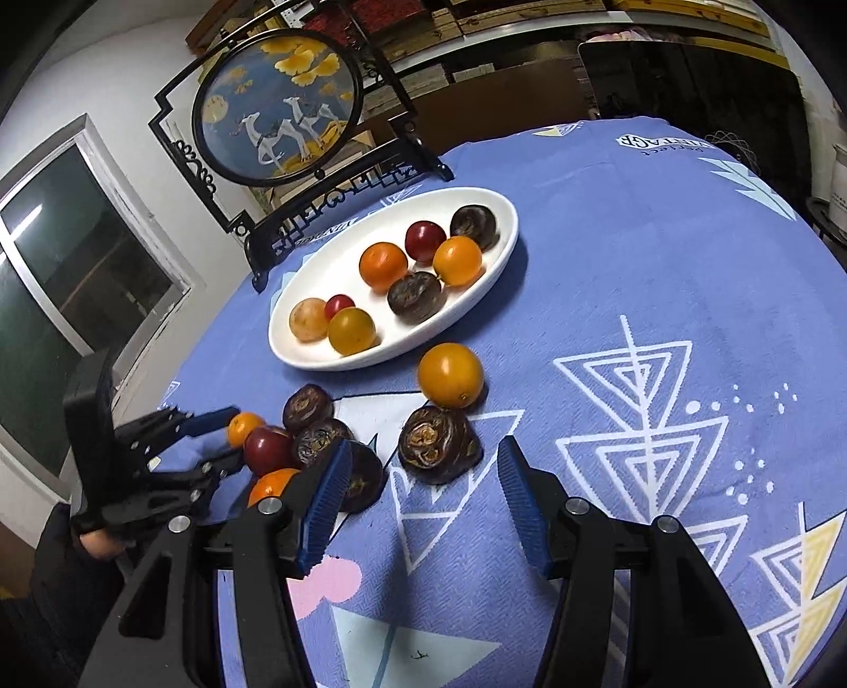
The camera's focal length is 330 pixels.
Of the white plate at (331, 273) and the orange at (451, 378), the one nearer the lens is the orange.
The orange at (451, 378) is approximately 3.6 cm in width.
The dark red tomato at (424, 235) lies at roughly 26.8 cm from the camera.
